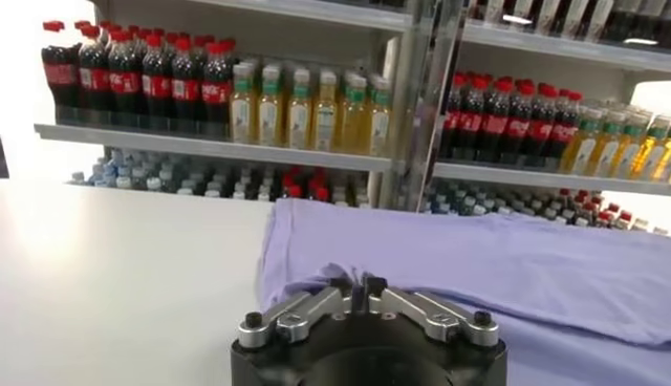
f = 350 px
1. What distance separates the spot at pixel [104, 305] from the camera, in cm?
22.4
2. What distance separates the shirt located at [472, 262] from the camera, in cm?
33.5
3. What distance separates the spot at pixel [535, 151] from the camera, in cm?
99.9
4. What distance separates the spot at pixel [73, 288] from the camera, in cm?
23.5
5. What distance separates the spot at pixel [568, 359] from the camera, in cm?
23.2
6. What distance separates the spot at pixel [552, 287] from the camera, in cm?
31.1
